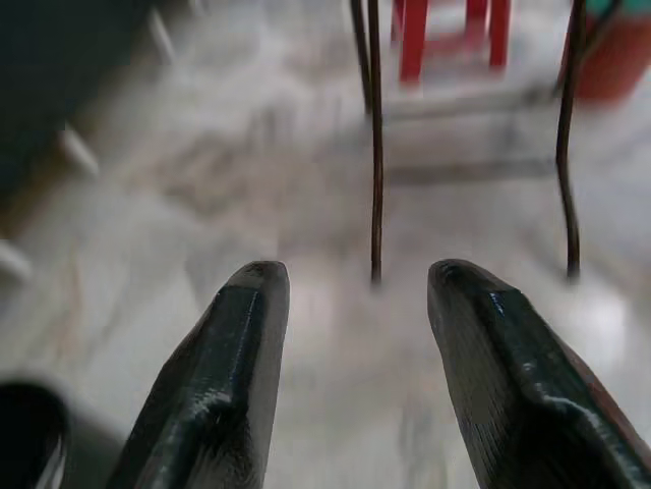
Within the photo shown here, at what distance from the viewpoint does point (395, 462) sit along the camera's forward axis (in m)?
0.739

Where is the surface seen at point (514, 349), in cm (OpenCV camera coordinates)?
(2.8, 1.6, 6.2)

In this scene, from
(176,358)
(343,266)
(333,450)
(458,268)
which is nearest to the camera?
(176,358)

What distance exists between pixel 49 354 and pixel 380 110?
3.133ft

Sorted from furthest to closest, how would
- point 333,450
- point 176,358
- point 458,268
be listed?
1. point 333,450
2. point 458,268
3. point 176,358

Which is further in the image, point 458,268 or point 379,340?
point 379,340

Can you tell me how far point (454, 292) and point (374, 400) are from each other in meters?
0.790

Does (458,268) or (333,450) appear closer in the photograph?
(458,268)

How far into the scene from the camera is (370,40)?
818 mm

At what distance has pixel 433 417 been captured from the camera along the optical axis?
0.771 metres

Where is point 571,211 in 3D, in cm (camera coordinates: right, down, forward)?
(49.5, -6.7, 83.1)

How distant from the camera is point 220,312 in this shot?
0.225 feet

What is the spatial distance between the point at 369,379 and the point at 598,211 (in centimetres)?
65.4

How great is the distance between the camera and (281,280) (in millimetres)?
89

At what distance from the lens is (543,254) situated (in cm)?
90.7

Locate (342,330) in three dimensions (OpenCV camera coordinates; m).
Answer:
(0.030, 0.187, 0.895)

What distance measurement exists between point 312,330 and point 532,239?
0.537 m

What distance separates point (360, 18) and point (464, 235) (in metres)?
0.527

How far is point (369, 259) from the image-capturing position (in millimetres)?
967

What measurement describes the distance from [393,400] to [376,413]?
1.56 inches

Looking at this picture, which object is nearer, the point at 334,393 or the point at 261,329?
the point at 261,329

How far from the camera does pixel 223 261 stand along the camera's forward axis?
1.035 metres

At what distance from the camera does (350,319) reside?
2.963 feet
